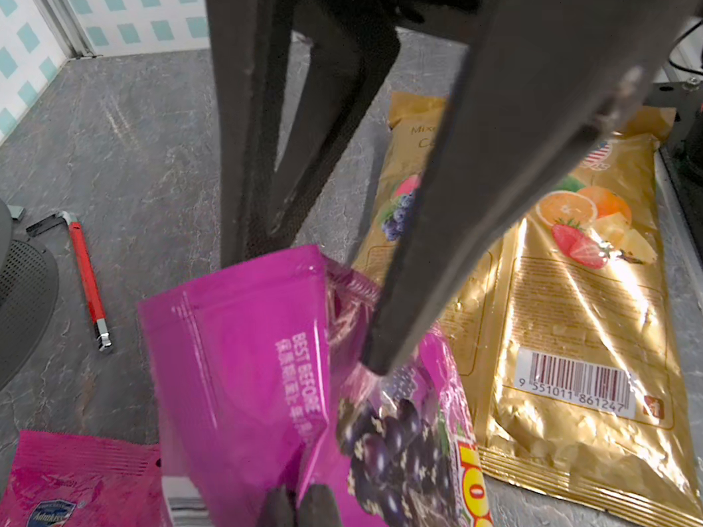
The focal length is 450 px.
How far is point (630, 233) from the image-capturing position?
1.029 feet

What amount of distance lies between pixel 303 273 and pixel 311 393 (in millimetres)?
23

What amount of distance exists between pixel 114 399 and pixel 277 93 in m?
0.302

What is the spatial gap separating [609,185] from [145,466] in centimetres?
36.1

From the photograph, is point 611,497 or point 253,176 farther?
point 611,497

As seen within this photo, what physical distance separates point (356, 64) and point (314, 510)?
3.93 inches

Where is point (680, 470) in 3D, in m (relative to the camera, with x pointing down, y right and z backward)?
(0.099, 0.164, -0.251)

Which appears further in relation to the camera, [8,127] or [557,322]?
[8,127]

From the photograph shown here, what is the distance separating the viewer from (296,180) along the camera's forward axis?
0.117 m

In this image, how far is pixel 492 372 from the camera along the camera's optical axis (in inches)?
10.92

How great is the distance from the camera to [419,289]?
89 millimetres

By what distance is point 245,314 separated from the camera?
3.59 inches

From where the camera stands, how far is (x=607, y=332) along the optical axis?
0.916ft

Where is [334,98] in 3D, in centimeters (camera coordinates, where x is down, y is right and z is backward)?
(-4.2, -0.5, -12.2)

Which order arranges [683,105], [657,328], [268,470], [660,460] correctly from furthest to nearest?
[683,105]
[657,328]
[660,460]
[268,470]

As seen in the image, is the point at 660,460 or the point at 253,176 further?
the point at 660,460

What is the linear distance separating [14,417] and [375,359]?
34.9 cm

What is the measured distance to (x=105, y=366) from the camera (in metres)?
0.330

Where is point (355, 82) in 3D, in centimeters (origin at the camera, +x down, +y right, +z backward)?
(-4.6, 0.0, -12.2)

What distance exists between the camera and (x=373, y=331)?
9.8cm

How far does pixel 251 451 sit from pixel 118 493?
0.234 m

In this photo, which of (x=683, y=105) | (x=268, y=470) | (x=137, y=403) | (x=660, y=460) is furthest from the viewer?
(x=683, y=105)

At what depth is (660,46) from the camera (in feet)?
0.220
